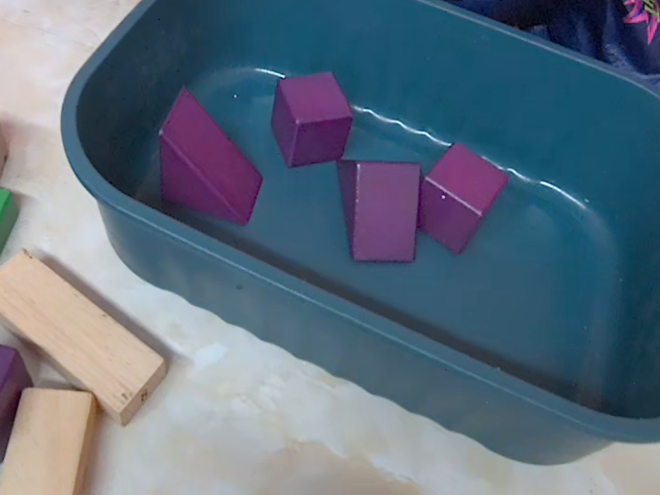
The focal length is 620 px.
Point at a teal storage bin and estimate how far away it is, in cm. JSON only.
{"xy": [423, 362], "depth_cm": 18.8}
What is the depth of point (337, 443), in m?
0.235
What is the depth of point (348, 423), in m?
0.240
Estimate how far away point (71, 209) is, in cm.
28.3
